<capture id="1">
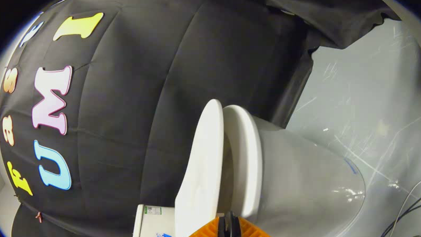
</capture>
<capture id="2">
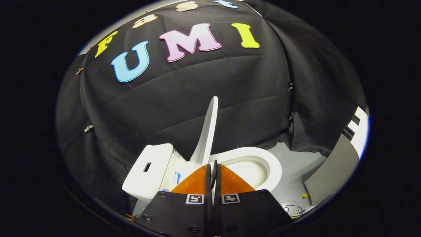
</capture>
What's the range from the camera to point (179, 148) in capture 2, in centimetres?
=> Depth: 88.5 centimetres.
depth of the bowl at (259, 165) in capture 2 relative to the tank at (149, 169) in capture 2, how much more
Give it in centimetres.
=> Looks like 16.0 centimetres.
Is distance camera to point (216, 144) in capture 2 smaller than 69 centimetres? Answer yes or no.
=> no
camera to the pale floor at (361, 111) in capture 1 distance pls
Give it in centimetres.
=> Close to 51.1 centimetres.
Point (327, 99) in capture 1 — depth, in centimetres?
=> Roughly 76.1 centimetres from the viewpoint.
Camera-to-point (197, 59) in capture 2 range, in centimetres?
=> Roughly 58.9 centimetres from the viewpoint.
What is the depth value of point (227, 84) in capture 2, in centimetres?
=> Point (227, 84) in capture 2 sits about 73.0 centimetres away.
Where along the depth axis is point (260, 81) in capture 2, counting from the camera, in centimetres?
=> 76.9 centimetres.
